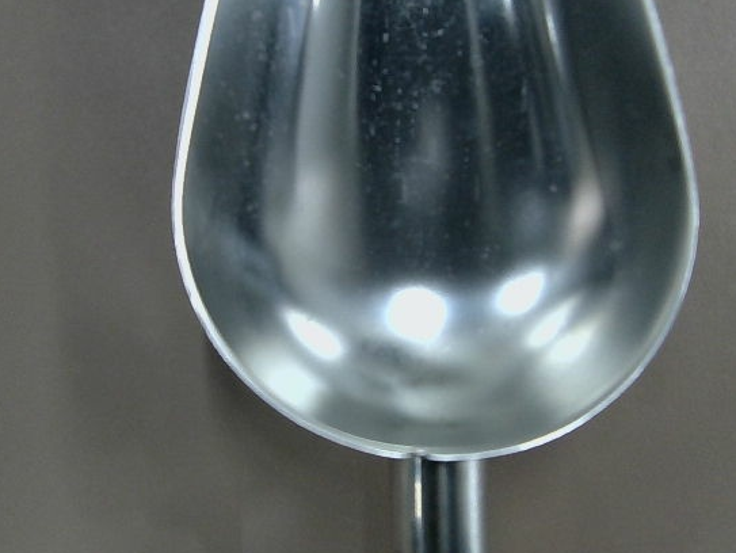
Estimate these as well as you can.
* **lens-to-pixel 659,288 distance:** 13.5 centimetres
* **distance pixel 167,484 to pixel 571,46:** 15.0 centimetres
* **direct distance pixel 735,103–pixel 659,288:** 6.1 centimetres
